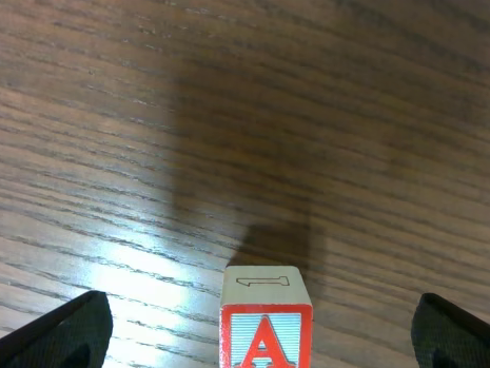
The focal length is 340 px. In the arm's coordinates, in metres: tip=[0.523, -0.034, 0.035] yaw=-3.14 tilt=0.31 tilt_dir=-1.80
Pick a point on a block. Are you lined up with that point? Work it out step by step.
Block: pixel (267, 305)
Going straight down, the gripper lands at: (250, 277)
Offset right in the image ≈ 0.005 m
Offset up in the image ≈ -0.005 m
Image right, in the arm's axes = (cos(yaw), sin(yaw)) = (cos(-3.14), sin(-3.14)) = (-1.000, -0.002)
Image up, in the arm's axes = (-sin(yaw), cos(yaw)) = (0.002, -1.000)
Move = offset right · image right + offset up · image up = 0.005 · (-1.000, -0.002) + (-0.005) · (0.002, -1.000) = (-0.005, 0.005) m
Goal = tip + move = (0.523, -0.034) + (-0.005, 0.005) = (0.518, -0.029) m
Distance to move = √((-0.005)² + 0.005²) = 0.007 m
Lined up (within 0.02 m)? 0.007 < 0.02, so yes
